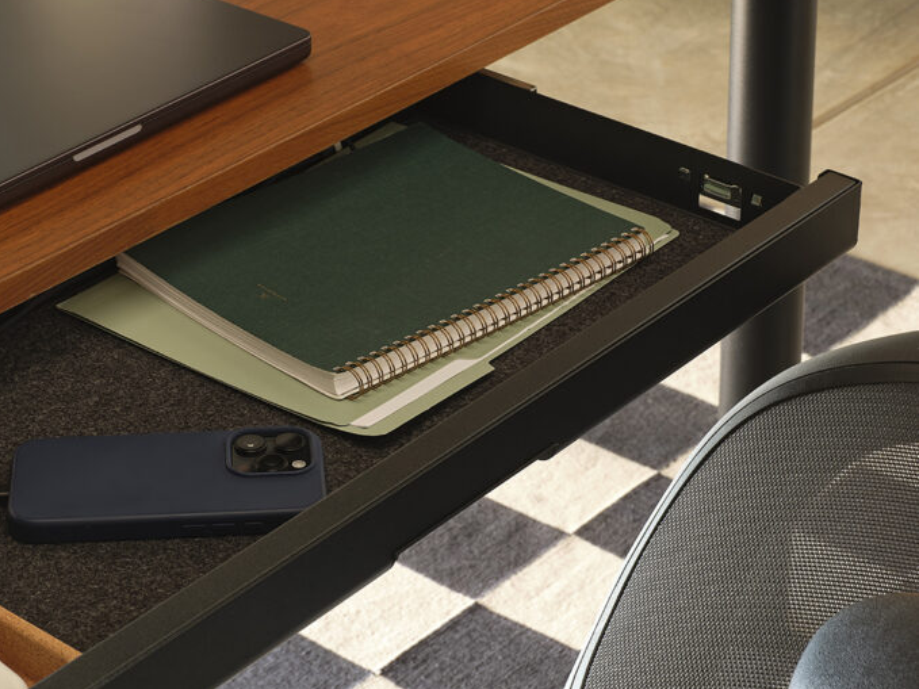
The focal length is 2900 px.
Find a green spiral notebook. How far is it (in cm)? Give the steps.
Pixel: (382, 257)
Edges: (127, 275), (644, 232)
Size in pixels = sqrt((644 - 127)**2 + (275 - 232)**2) = 519 px
True size ~ 26.5 cm
Distance from the camera = focal length * true size / size in pixels = 2900 * 26.5 / 519 = 148.1 cm
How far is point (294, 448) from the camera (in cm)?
134.6
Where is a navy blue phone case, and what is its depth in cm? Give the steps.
Pixel: (163, 483)
Edges: (10, 496), (322, 473)
Size in pixels = sqrt((322 - 10)**2 + (496 - 473)**2) = 313 px
True size ~ 14.4 cm
Distance from the camera = focal length * true size / size in pixels = 2900 * 14.4 / 313 = 133.4 cm
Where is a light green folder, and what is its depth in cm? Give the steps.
Pixel: (297, 397)
Edges: (64, 309), (674, 234)
Size in pixels = sqrt((674 - 64)**2 + (309 - 234)**2) = 615 px
True size ~ 30.1 cm
Distance from the camera = focal length * true size / size in pixels = 2900 * 30.1 / 615 = 141.9 cm
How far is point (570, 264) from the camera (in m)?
1.482
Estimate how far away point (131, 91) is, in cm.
138.4
